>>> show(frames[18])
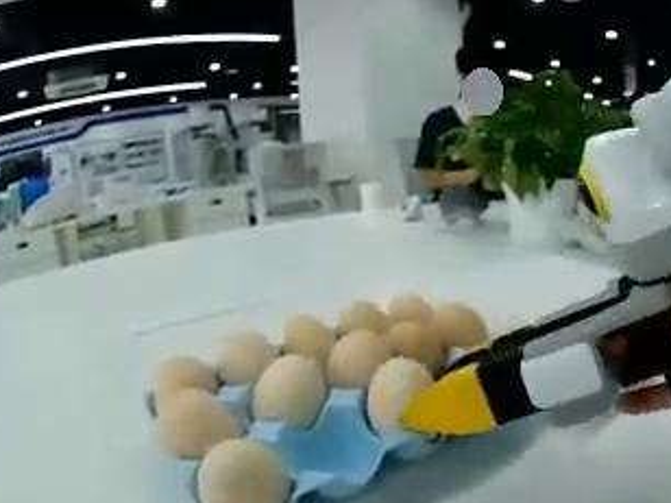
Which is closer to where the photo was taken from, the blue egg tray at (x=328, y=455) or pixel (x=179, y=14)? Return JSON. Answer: {"estimate": "blue egg tray at (x=328, y=455)"}
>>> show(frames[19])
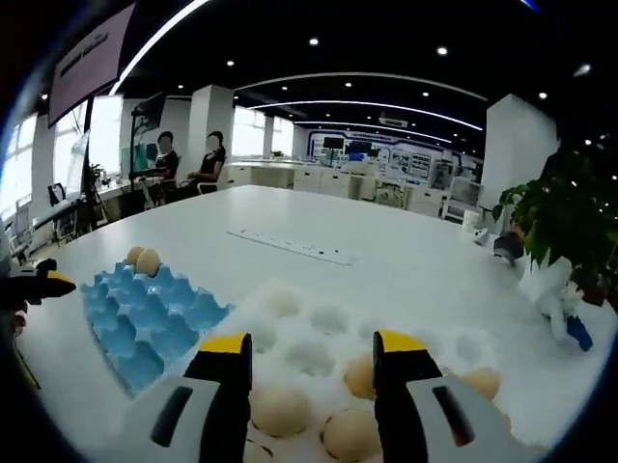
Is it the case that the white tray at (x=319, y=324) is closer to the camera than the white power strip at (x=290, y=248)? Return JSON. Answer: {"estimate": true}
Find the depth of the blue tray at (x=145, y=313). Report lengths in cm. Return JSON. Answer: {"estimate_cm": 16}
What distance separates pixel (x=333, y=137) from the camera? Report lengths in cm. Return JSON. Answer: {"estimate_cm": 535}
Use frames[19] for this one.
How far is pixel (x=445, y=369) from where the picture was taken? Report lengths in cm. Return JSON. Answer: {"estimate_cm": 13}
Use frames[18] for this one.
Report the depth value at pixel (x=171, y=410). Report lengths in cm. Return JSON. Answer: {"estimate_cm": 21}
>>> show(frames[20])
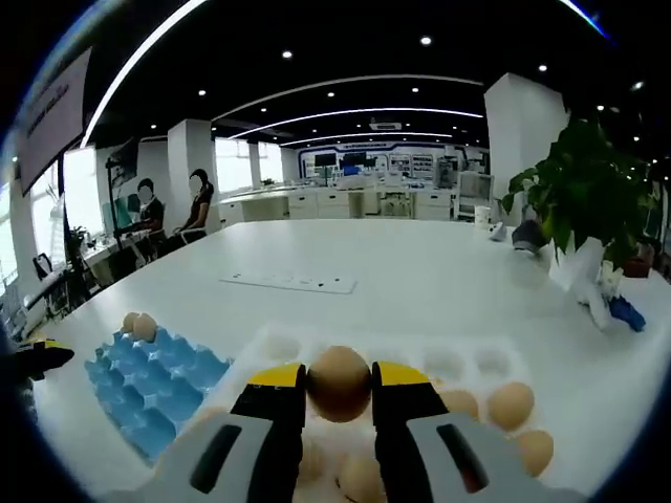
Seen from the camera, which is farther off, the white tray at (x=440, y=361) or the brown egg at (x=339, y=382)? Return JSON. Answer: {"estimate": "white tray"}
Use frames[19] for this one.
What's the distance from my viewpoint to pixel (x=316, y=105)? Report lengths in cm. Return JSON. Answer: {"estimate_cm": 535}
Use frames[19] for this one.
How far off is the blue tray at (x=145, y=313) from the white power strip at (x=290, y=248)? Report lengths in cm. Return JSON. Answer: {"estimate_cm": 30}
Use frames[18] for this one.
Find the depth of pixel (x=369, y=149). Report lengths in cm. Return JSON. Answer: {"estimate_cm": 353}
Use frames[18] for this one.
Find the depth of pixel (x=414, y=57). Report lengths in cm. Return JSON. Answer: {"estimate_cm": 362}
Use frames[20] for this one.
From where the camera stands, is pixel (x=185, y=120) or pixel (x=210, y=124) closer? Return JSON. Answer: {"estimate": "pixel (x=185, y=120)"}
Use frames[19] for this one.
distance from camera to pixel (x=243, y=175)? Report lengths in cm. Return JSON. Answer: {"estimate_cm": 316}
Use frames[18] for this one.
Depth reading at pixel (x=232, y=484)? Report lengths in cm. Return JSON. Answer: {"estimate_cm": 16}
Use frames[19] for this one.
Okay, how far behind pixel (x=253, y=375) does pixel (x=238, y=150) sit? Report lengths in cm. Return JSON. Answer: {"estimate_cm": 516}
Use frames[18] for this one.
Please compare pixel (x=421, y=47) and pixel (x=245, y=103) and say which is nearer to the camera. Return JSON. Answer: {"estimate": "pixel (x=421, y=47)"}
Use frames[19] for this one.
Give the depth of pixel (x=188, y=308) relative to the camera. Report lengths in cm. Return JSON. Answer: {"estimate_cm": 19}
